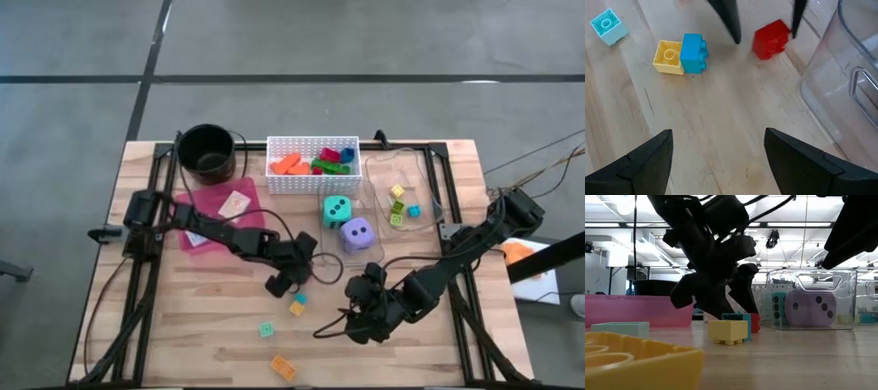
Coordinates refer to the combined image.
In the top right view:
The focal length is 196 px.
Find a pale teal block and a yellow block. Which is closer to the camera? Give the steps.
Pale teal block: pixel (608, 26), depth ≈ 24.1 cm
Yellow block: pixel (667, 57), depth ≈ 21.9 cm
Comparison: 21.9 < 24.1
Answer: yellow block
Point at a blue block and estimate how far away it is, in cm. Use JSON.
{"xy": [693, 52], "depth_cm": 20.4}
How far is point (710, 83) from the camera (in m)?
0.225
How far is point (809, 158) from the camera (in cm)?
7.0
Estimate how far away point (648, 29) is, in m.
0.259
